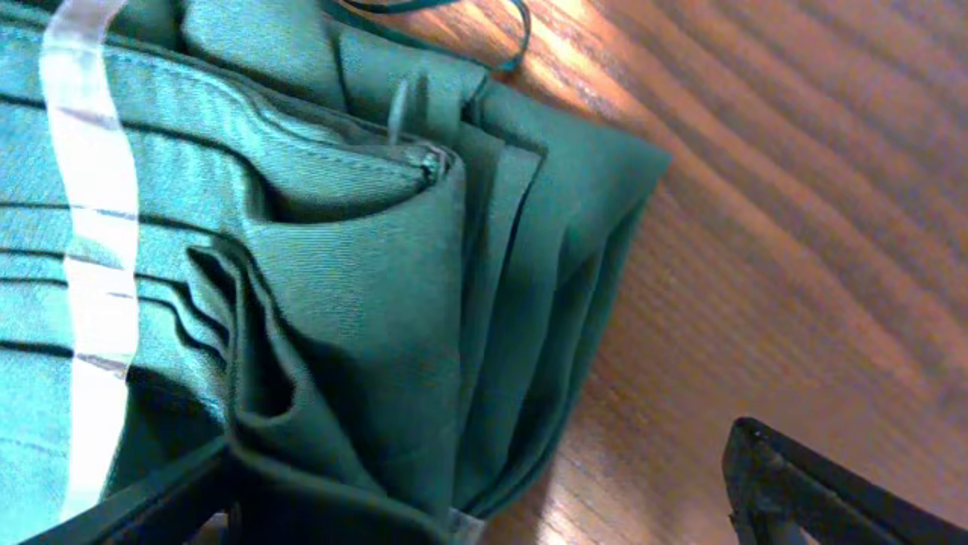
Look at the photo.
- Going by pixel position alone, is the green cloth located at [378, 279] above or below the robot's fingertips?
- above
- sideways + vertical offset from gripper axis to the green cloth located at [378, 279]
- 0.7 inches to the left, then 1.4 inches up
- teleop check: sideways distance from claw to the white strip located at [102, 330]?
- 3.1 inches to the left
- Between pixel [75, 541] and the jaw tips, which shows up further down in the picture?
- pixel [75, 541]
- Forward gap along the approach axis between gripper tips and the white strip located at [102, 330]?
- 0.6 inches
